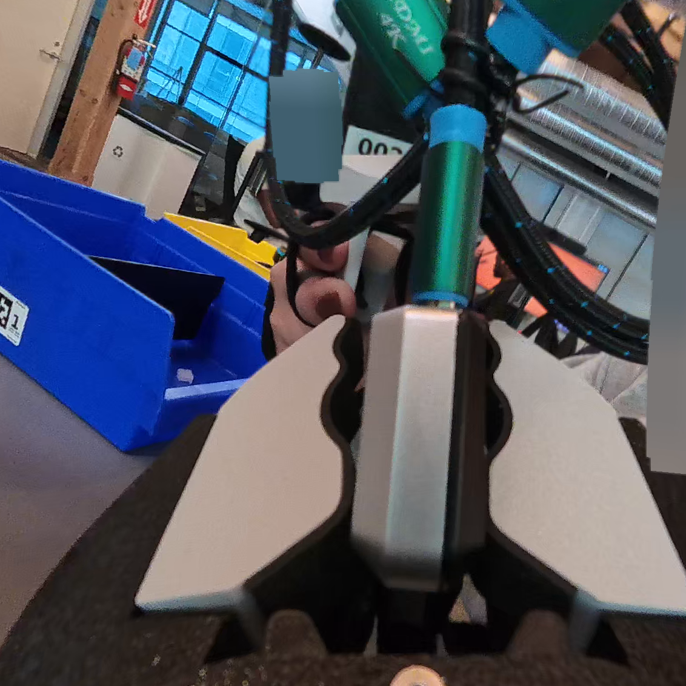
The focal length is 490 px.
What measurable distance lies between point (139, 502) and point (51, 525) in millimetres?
220

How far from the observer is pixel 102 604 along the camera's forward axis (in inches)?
2.57

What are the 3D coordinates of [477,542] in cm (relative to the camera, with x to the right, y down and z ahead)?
(2.0, 2.9, 6.6)

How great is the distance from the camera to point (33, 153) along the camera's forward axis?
5048 millimetres

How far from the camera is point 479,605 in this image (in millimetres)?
288

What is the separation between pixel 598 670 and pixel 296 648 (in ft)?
0.11

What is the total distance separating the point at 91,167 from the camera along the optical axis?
373.1cm

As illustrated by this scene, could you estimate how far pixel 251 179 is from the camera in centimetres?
216.9

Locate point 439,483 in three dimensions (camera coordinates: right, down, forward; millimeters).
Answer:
(14, 20, 67)

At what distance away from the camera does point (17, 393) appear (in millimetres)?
347

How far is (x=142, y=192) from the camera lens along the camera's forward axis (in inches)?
181.13

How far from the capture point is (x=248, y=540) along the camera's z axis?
0.07 m

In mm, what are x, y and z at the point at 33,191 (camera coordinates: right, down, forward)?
(-271, -134, 496)

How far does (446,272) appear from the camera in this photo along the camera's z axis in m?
0.09
